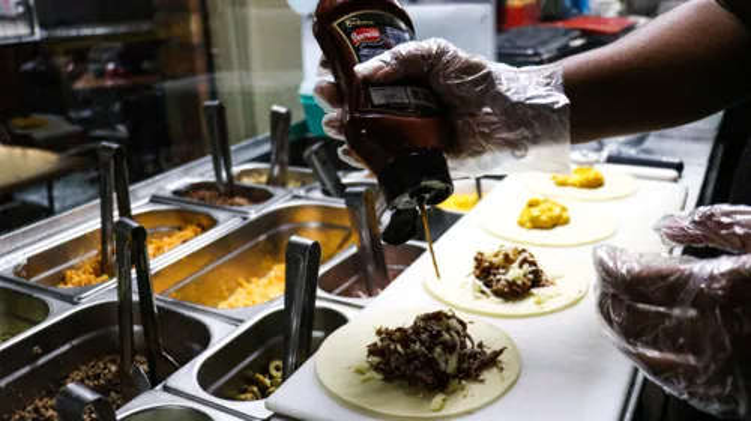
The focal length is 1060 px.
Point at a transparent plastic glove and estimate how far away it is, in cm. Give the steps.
Location: (475, 106)
Edges: (325, 66), (568, 133)
Span in pixels = √((568 - 325)² + (133 - 66)²) = 252 px
Real span ≈ 19.7 cm
Distance = focal length × real span / span in pixels = 1060 × 19.7 / 252 = 82.9 cm
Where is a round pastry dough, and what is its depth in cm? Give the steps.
Location: (497, 307)
Edges: (425, 284), (588, 287)
Span in pixels = √((588 - 425)² + (287 - 284)²) = 163 px
Real span ≈ 13.6 cm
Distance = focal length × real span / span in pixels = 1060 × 13.6 / 163 = 88.4 cm
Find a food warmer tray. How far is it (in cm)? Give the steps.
Location: (250, 256)
Edges: (158, 299), (347, 211)
Span in pixels = √((347 - 158)² + (299 - 211)²) = 208 px
Real span ≈ 21.6 cm
Distance = focal length × real span / span in pixels = 1060 × 21.6 / 208 = 110.1 cm
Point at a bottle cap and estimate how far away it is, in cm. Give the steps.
Location: (416, 179)
Edges: (382, 188), (448, 172)
Span in pixels = √((448 - 382)² + (188 - 172)²) = 68 px
Real span ≈ 4.6 cm
Distance = focal length × real span / span in pixels = 1060 × 4.6 / 68 = 71.7 cm
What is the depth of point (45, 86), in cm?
102.8
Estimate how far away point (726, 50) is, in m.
0.826
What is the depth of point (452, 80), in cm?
79.8
